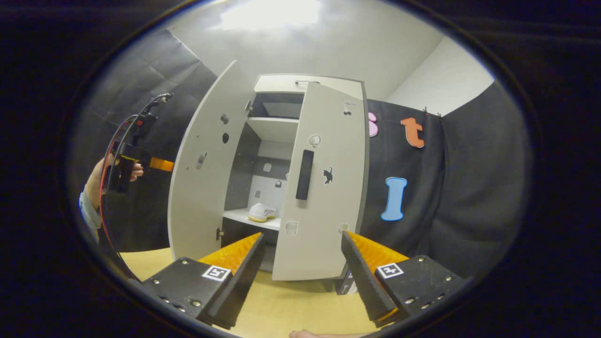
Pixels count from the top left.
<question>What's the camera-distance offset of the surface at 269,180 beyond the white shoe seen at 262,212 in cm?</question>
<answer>approx. 30.4 centimeters</answer>
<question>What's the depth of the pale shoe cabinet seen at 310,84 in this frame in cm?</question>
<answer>approx. 47.4 centimeters</answer>
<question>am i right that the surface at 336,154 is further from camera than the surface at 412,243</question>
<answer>no</answer>
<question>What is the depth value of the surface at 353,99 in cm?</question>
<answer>approx. 53.8 centimeters</answer>
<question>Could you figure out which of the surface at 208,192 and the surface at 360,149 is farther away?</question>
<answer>the surface at 360,149</answer>
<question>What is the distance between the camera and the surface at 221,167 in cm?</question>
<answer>approx. 47.3 centimeters</answer>
